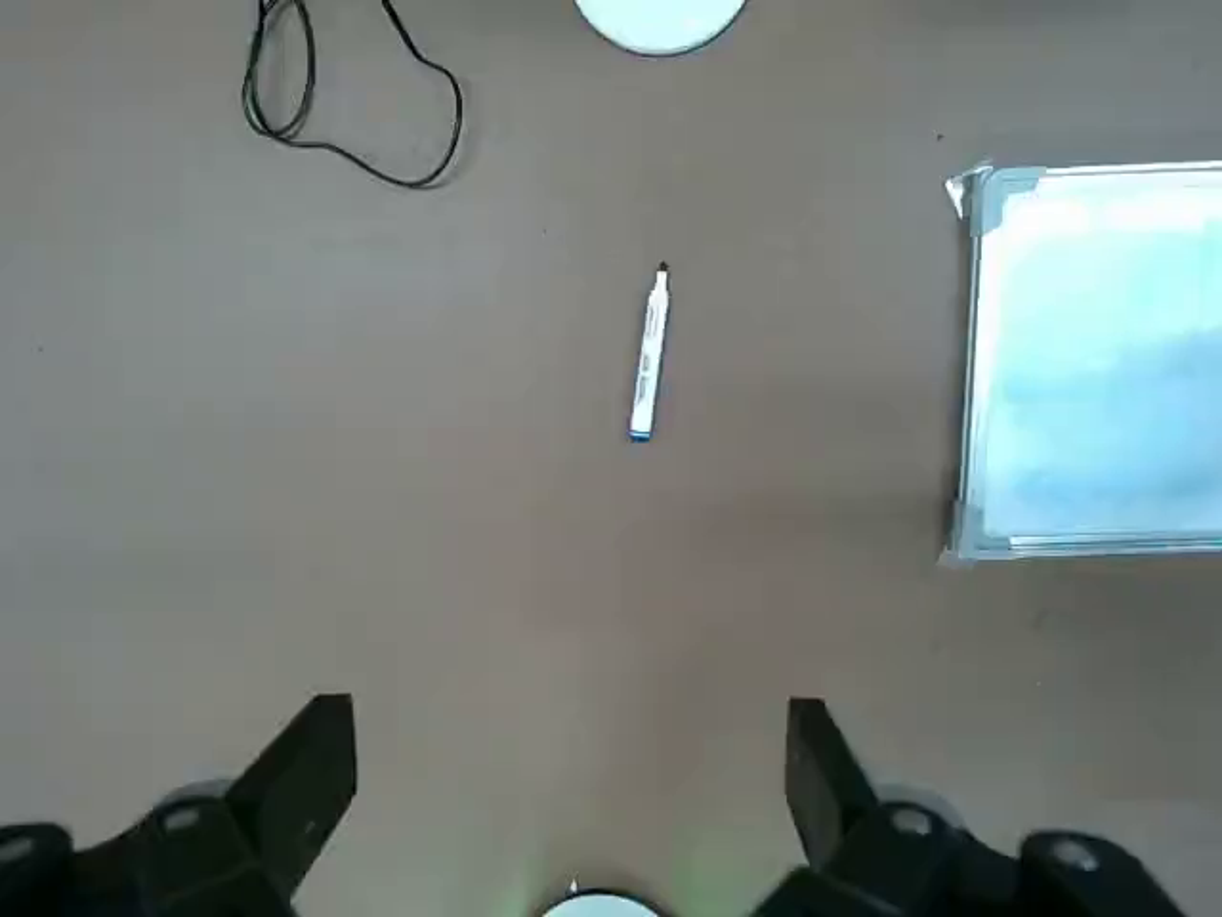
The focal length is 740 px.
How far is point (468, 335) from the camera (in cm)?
58.1
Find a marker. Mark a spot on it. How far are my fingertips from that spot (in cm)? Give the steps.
Where the fingertips would meet: pixel (575, 709), depth: about 15.6 cm
Marker: pixel (659, 300), depth: about 56.7 cm
Ahead = object depth - fingertip depth = 56.7 - 15.6 = 41.1 cm
Right of the fingertips: about 4.3 cm
Down from the fingertips: about -17.9 cm
Total distance = sqrt(ahead^2 + right^2 + down^2) = sqrt(41.1^2 + 4.3^2 + (-17.9)^2) = 45.0 cm
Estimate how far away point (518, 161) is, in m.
0.556
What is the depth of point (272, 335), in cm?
58.5
